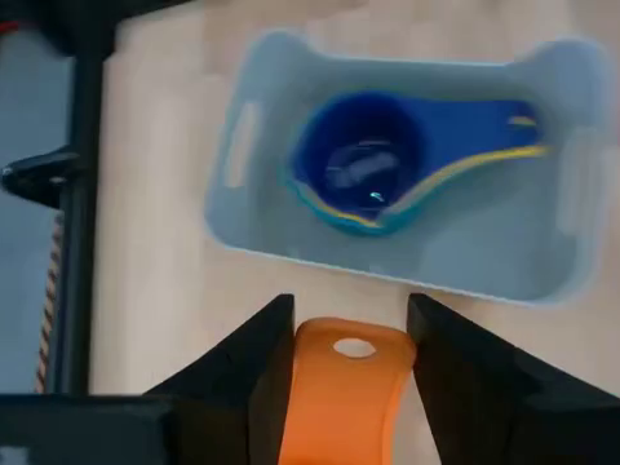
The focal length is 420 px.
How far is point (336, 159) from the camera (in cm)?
27.1
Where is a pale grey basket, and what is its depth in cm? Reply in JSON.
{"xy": [501, 240], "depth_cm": 26.5}
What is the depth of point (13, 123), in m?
1.577
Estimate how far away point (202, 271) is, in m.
0.315
